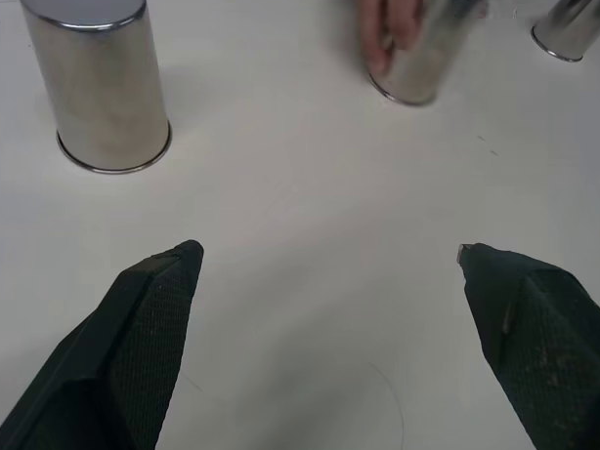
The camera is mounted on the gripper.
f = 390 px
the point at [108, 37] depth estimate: 0.15 m
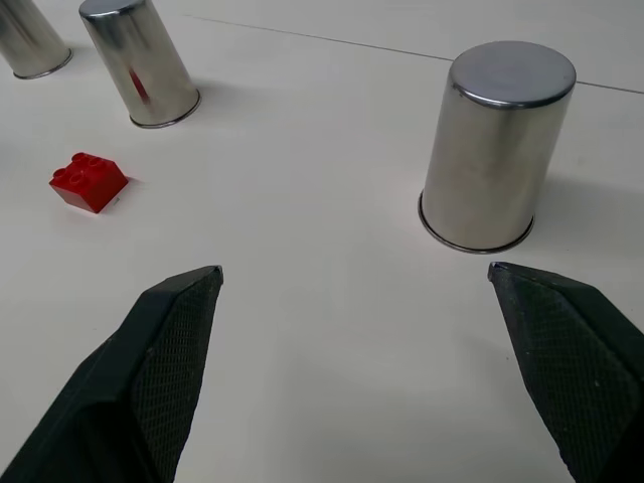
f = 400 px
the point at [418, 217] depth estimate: 0.22 m
